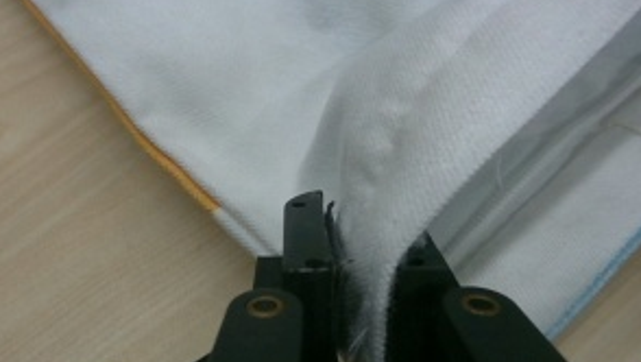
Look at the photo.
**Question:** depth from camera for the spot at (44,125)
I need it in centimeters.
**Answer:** I'd say 20.3 centimeters.

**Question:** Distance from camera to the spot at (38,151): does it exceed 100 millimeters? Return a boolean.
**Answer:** true

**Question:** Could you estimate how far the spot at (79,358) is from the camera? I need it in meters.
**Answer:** Around 0.166 meters.

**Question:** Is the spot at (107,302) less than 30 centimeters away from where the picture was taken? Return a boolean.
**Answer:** true

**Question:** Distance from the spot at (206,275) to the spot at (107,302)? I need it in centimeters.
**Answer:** approx 3.8 centimeters

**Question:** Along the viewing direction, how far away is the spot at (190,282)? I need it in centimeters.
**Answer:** 17.9 centimeters from the camera.

